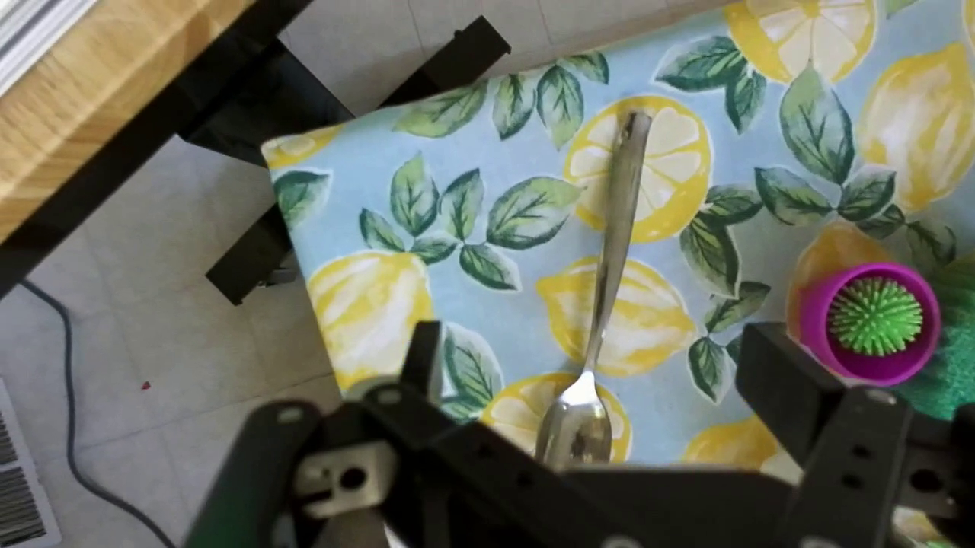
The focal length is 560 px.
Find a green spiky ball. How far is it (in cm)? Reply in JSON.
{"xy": [875, 316], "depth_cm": 26.9}
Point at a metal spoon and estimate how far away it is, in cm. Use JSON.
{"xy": [612, 259], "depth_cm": 29.0}
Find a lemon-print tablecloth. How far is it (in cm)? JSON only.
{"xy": [502, 304], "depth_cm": 29.5}
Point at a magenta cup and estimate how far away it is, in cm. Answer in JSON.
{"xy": [818, 326], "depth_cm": 26.8}
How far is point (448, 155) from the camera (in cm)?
28.9
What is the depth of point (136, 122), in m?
0.329
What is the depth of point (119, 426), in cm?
105.2
